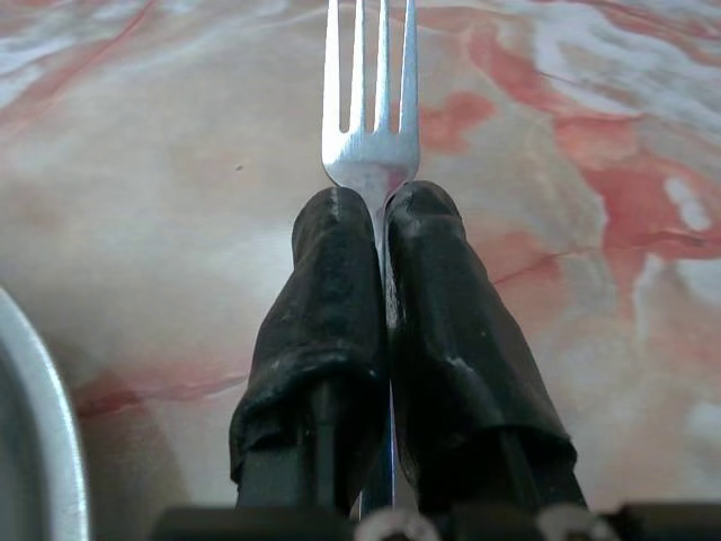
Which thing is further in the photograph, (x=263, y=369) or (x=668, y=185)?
(x=668, y=185)

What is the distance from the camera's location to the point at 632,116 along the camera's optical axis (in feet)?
0.642

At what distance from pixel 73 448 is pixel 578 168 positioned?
0.584 ft

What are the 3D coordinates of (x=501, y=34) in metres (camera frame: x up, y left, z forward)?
(0.118, -0.071, 0.228)

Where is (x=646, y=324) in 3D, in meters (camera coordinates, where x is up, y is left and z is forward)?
(-0.017, -0.086, 0.135)

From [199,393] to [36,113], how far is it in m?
0.133

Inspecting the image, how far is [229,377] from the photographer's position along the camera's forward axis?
0.117 meters

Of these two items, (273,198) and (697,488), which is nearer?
(697,488)

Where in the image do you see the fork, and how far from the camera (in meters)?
[372,150], 0.129 meters

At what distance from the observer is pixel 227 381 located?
0.116 m

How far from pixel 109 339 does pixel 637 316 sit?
0.497 ft

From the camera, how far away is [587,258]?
0.147 m

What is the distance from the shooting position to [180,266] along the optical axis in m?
0.134

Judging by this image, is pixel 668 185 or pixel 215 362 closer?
pixel 215 362

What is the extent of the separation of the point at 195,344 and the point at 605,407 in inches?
4.35

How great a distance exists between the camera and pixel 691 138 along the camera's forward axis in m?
0.190

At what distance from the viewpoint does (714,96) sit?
0.211 metres

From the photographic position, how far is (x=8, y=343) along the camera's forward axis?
9.6 cm
